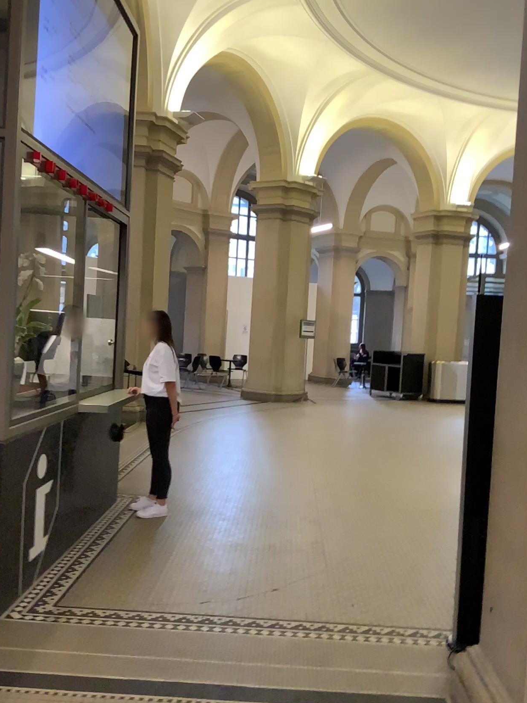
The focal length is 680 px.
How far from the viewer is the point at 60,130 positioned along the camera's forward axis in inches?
162

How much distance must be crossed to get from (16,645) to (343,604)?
176 cm

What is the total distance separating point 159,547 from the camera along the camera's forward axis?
4654 mm

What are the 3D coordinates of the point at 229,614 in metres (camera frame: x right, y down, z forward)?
(-0.19, 1.43, 3.68)

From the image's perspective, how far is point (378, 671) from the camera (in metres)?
3.14

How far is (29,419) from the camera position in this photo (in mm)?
3822

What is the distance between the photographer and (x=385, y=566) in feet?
14.7

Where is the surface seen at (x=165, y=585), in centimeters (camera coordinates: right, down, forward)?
(-58, 139, 403)

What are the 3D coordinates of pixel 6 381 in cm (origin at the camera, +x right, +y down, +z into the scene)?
(-133, 16, 353)

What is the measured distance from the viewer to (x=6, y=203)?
3466 millimetres

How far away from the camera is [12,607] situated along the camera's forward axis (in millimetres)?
3589

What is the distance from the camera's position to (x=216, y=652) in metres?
3.24

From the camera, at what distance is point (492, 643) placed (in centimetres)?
264

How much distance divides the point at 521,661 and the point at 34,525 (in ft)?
9.06
